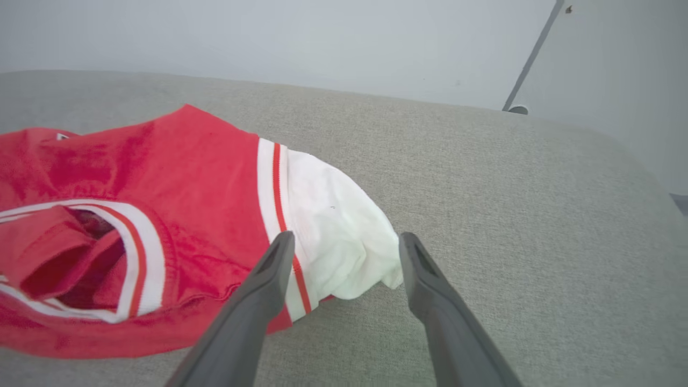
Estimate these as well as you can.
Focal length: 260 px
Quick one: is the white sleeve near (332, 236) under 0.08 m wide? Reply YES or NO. YES
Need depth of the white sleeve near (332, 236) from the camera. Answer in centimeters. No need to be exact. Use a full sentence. The distance between the lens and the white sleeve near (332, 236) is 14 cm.
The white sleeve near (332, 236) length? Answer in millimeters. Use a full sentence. At its longest, the white sleeve near (332, 236) measures roughly 81 mm.
